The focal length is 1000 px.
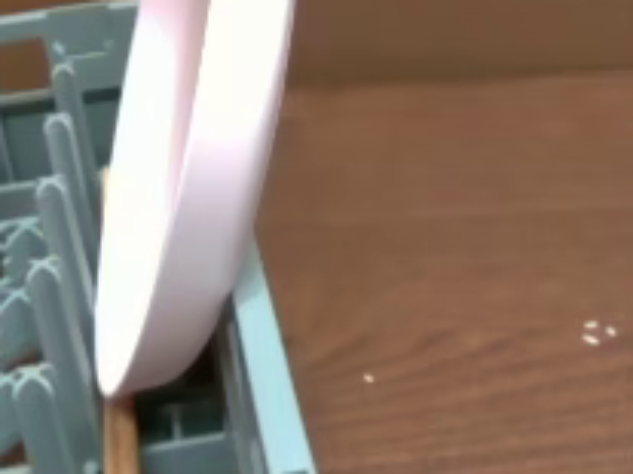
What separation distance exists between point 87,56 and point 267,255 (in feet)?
0.422

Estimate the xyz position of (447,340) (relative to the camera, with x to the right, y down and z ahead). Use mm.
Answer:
(51, 41, 396)

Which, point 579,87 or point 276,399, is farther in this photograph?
point 579,87

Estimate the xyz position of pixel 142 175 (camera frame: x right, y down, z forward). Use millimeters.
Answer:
(-64, -22, 359)

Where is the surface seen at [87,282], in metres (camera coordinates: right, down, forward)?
(-0.081, 0.016, 0.345)

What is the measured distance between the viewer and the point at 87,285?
13.55 inches

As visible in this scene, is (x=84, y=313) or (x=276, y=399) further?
(x=84, y=313)

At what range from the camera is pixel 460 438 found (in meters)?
0.350

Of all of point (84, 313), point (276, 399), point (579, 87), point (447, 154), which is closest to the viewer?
point (276, 399)

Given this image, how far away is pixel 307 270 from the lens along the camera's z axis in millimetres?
446

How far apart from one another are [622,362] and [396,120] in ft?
0.766

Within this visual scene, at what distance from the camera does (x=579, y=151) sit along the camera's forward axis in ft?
1.723

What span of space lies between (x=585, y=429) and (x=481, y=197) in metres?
0.167

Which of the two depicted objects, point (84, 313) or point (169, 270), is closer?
point (169, 270)

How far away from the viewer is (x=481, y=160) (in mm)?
524

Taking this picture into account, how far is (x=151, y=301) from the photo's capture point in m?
0.240

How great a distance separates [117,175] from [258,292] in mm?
135

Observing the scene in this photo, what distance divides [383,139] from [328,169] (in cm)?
4.3

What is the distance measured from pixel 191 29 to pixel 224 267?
141 millimetres

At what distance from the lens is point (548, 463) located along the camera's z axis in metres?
0.337

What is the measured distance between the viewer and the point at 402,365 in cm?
38.5

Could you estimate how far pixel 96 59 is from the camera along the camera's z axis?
468 millimetres

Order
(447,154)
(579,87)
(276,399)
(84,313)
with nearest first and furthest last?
(276,399)
(84,313)
(447,154)
(579,87)
